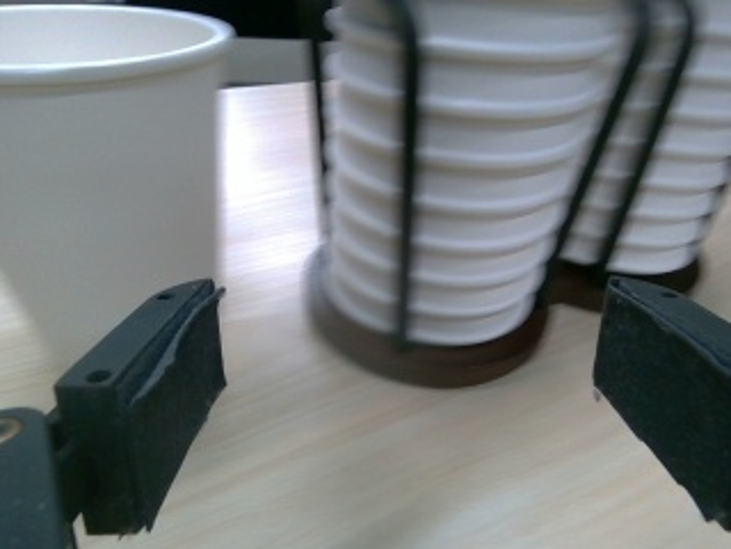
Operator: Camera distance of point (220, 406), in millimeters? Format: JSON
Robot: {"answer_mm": 172}
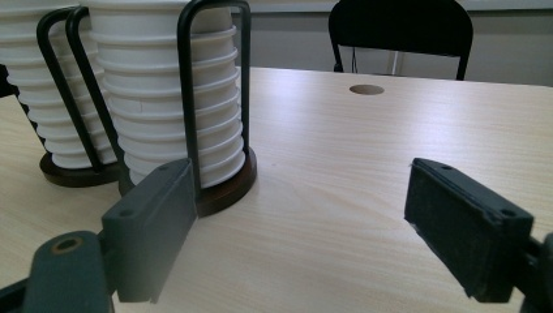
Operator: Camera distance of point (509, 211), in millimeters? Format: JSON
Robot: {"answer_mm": 62}
